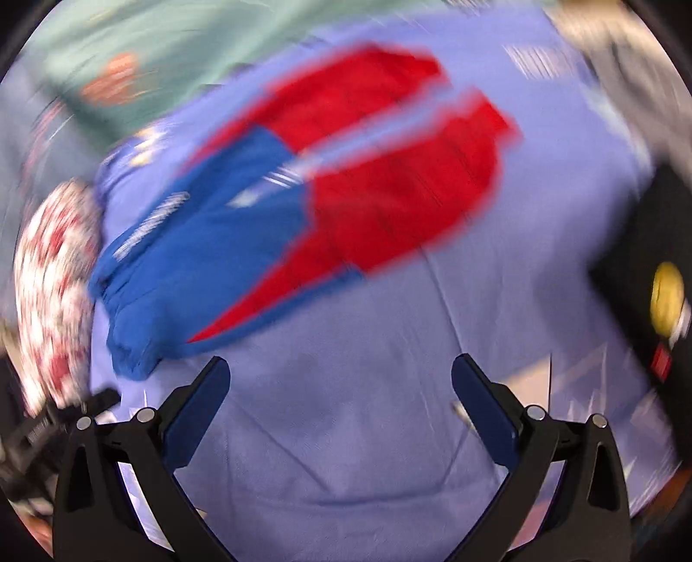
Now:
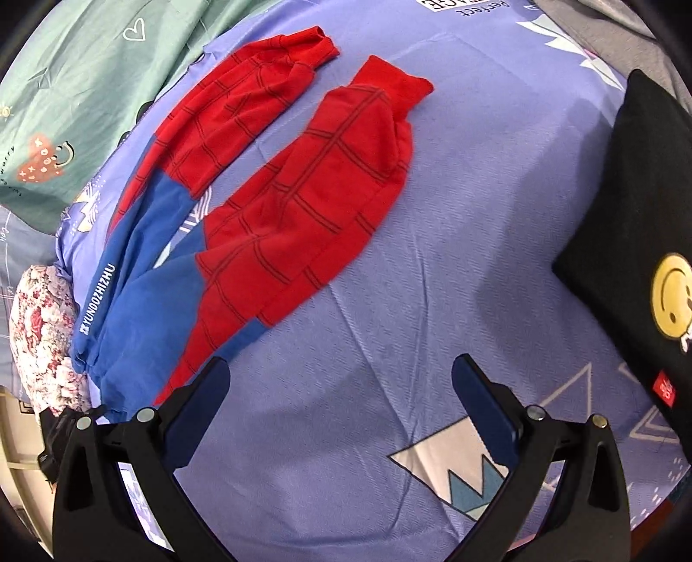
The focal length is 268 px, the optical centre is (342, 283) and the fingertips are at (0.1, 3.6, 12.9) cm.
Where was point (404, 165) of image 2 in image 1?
[493, 178]
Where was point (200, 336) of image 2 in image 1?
[279, 276]
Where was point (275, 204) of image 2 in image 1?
[392, 177]
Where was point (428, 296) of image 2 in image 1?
[501, 279]
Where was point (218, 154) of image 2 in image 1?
[327, 127]
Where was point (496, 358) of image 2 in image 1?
[543, 334]
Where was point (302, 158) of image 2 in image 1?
[421, 150]
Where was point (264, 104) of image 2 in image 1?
[380, 101]
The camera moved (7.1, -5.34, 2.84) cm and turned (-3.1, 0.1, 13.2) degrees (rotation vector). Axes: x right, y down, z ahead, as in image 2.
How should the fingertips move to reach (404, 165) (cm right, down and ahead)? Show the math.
Same point in image 1: (493, 178)
Lens distortion: too large to triangulate
Depth by eye ≈ 17.0 cm
Right of the camera ≈ 4.3 cm
Down from the camera ≈ -8.2 cm
From the fingertips = (right, down, depth) - fingertips = (4.3, -8.2, 17.0) - (0.1, 3.6, 12.9) = (4.2, -11.8, 4.1) cm
Would closing now pinch that exact spot? no
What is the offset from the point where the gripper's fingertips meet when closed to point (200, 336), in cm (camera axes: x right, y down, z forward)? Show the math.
Same point in image 1: (279, 276)
Lens distortion: too large to triangulate
Depth by eye ≈ 21.6 cm
Right of the camera ≈ -12.9 cm
Down from the camera ≈ 4.8 cm
From the fingertips = (right, down, depth) - fingertips = (-12.9, 4.8, 21.6) - (0.1, 3.6, 12.9) = (-13.0, 1.2, 8.7) cm
Would closing now pinch that exact spot? no
